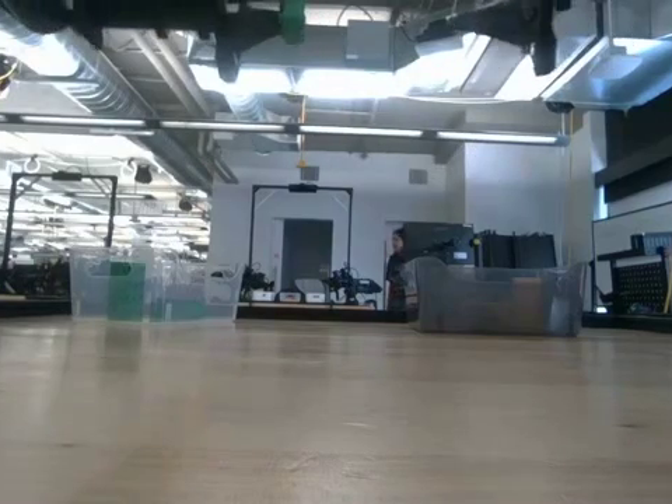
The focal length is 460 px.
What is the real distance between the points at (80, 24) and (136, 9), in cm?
5.3
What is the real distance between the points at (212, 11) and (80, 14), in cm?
12.3
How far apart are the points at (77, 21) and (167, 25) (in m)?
0.08
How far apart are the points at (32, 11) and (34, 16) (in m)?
0.007
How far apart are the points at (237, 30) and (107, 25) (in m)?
0.12
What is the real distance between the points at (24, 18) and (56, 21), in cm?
2.7
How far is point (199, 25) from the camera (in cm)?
44.9
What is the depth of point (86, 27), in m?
0.43
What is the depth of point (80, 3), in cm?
42.5
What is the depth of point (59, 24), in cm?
45.0
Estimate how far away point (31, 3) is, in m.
0.41
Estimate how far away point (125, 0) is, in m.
0.43
